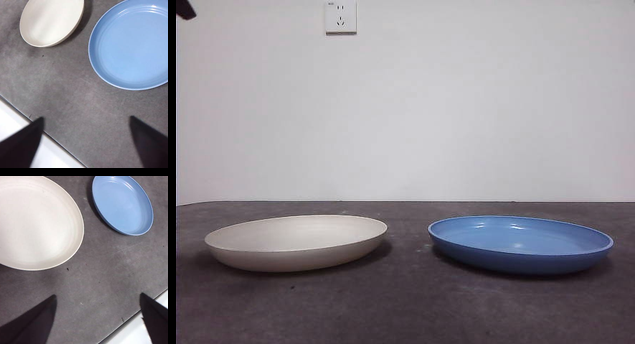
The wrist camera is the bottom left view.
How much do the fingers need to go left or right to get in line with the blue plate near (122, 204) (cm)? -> right: 6.7cm
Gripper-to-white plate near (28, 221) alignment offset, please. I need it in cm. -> left: 13.8cm, up: 3.3cm
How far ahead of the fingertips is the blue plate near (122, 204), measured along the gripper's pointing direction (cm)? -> 38.0cm
